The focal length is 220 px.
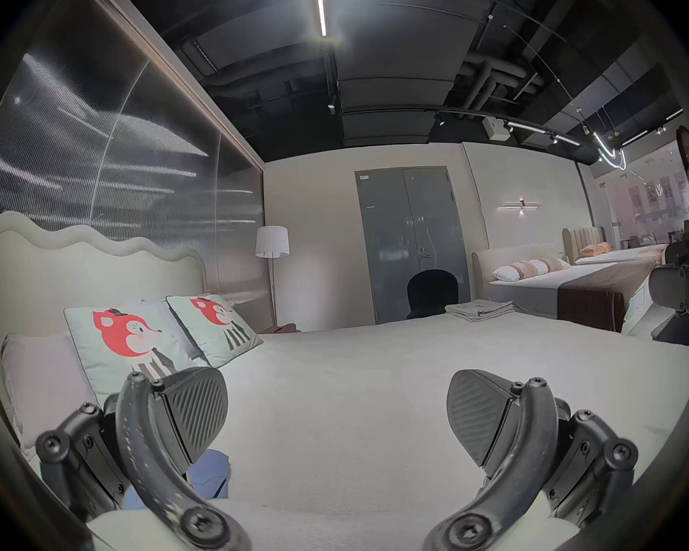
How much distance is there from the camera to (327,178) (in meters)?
2.953

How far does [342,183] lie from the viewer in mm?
2940

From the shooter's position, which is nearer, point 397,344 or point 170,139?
point 397,344

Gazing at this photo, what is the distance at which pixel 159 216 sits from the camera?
103.4 centimetres

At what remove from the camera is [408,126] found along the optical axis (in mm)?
2508

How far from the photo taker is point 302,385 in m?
0.595

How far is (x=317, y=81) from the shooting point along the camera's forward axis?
2343mm

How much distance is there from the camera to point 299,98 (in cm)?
267.1

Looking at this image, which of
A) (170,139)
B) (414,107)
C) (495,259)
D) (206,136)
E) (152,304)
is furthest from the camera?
(495,259)

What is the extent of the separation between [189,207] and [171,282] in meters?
0.680

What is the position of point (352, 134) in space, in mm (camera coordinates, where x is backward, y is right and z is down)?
(-2661, 125, -1996)

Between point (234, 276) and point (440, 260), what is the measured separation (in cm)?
261.4

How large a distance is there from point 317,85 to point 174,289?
3.303 metres

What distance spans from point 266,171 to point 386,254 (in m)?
2.238

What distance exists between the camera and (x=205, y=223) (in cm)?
157.4

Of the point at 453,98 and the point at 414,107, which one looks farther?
the point at 453,98

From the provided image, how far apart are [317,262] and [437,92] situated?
2670 mm

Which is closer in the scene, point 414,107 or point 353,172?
point 414,107

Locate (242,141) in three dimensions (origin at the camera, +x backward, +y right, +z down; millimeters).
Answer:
(-2193, -1274, -1668)

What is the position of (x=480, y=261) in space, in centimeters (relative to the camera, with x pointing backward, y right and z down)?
(-264.4, 188.6, -18.4)

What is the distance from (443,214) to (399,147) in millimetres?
1236

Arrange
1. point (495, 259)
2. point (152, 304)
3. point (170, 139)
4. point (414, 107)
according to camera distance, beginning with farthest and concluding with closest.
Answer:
point (495, 259) → point (414, 107) → point (170, 139) → point (152, 304)

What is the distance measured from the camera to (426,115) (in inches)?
88.25
